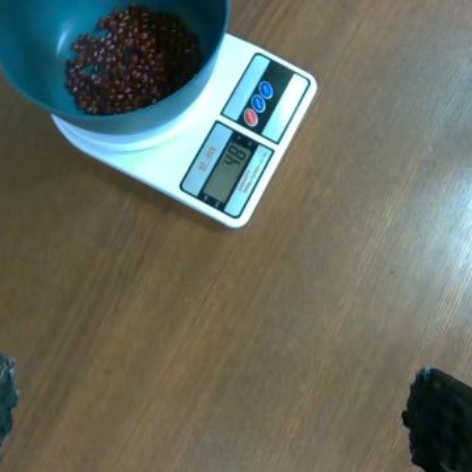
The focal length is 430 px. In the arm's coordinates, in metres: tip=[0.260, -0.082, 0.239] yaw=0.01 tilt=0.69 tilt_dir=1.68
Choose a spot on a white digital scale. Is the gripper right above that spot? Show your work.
White digital scale: pixel (207, 157)
Where the gripper would land: (241, 351)
Offset right in the image ≈ -0.026 m
Offset up in the image ≈ 0.155 m
Image right, in the arm's axes = (cos(yaw), sin(yaw)) = (cos(0.01), sin(0.01)) = (1.000, 0.010)
Image up, in the arm's axes = (-sin(yaw), cos(yaw)) = (-0.010, 1.000)
Move = offset right * image right + offset up * image up = -0.026 * (1.000, 0.010) + 0.155 * (-0.010, 1.000) = (-0.028, 0.155) m
Target = tip + move = (0.260, -0.082) + (-0.028, 0.155) = (0.232, 0.073) m
Distance to move = sqrt((-0.028)^2 + 0.155^2) = 0.158 m
Lined up (within 0.02 m)? 0.158 >= 0.02, so no
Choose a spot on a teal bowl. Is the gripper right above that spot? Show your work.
Teal bowl: pixel (36, 25)
Where the gripper would land: (241, 351)
Offset right in the image ≈ -0.158 m
Offset up in the image ≈ 0.248 m
Image right, in the arm's axes = (cos(yaw), sin(yaw)) = (cos(0.01), sin(0.01)) = (1.000, 0.010)
Image up, in the arm's axes = (-sin(yaw), cos(yaw)) = (-0.010, 1.000)
Move = offset right * image right + offset up * image up = -0.158 * (1.000, 0.010) + 0.248 * (-0.010, 1.000) = (-0.160, 0.246) m
Target = tip + move = (0.260, -0.082) + (-0.160, 0.246) = (0.100, 0.164) m
Distance to move = sqrt((-0.160)^2 + 0.246^2) = 0.293 m
Lined up (within 0.02 m)? 0.293 >= 0.02, so no
